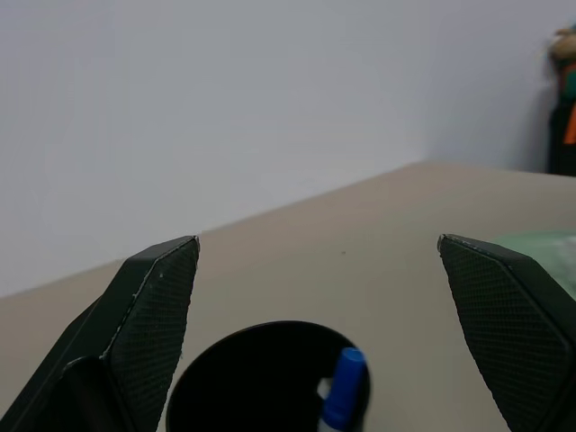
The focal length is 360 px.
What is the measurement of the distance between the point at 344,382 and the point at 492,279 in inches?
5.52

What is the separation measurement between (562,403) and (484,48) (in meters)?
1.025

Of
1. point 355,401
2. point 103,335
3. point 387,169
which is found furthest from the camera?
point 387,169

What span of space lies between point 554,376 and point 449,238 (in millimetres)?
46

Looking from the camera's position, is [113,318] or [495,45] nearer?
[113,318]

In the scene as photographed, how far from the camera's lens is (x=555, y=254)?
1.195 feet

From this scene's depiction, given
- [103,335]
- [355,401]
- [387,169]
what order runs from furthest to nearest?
[387,169]
[355,401]
[103,335]

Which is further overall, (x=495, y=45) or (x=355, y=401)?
(x=495, y=45)

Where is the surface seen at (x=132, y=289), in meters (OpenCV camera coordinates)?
(-0.029, 0.013, 0.067)

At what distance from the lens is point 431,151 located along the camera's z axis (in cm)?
89.6

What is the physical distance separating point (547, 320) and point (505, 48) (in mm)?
1077

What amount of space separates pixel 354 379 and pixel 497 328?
13.4 cm

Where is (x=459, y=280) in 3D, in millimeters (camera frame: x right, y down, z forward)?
(46, 16, 93)

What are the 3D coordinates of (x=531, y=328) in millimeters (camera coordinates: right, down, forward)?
(46, 20, 65)

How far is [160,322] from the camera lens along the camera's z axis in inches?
2.93

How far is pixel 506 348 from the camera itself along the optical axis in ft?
0.238

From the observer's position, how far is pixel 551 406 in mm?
61

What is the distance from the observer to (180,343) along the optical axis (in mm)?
88

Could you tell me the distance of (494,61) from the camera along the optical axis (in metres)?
0.891

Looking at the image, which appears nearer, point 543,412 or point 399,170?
point 543,412

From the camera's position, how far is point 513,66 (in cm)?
92.3

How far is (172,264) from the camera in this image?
0.082 m
